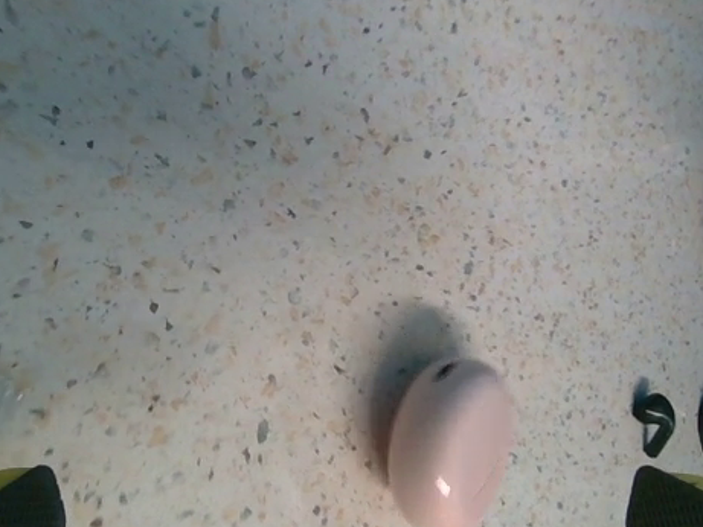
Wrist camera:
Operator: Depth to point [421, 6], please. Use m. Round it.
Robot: 0.17 m
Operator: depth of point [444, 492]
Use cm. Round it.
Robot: 15 cm
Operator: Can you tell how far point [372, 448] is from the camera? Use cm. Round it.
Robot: 17 cm
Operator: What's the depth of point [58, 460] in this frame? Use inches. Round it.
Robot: 4 in
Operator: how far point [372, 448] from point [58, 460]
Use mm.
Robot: 84 mm
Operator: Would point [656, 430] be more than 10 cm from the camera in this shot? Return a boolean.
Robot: true
